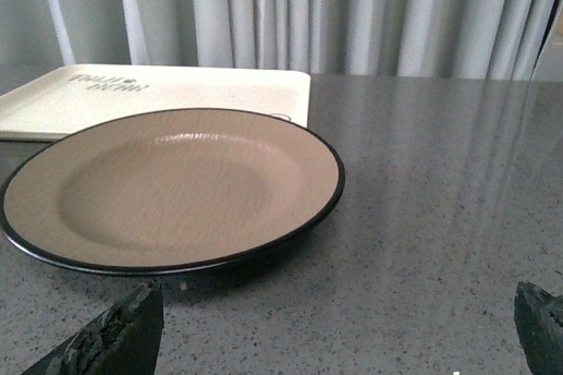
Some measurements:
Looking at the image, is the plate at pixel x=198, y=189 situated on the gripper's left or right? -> left
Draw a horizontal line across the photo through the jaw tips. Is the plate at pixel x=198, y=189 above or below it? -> above
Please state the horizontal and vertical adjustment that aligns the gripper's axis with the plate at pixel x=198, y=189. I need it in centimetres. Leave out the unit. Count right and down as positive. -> (-8.3, 9.4)
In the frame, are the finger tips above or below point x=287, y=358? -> above
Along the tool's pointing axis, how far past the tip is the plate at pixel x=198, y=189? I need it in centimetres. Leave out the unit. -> 21.8
